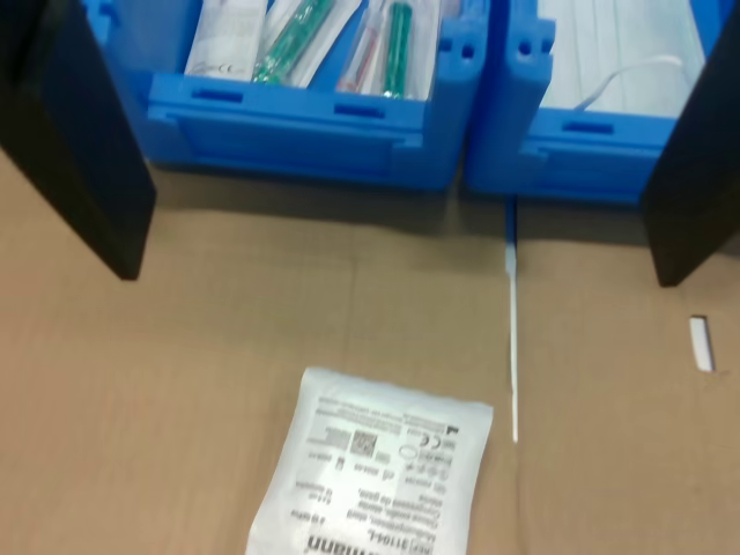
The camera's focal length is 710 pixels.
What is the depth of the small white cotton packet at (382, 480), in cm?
25.1
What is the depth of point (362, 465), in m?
0.253
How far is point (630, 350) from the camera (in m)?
0.312
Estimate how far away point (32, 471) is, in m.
0.278
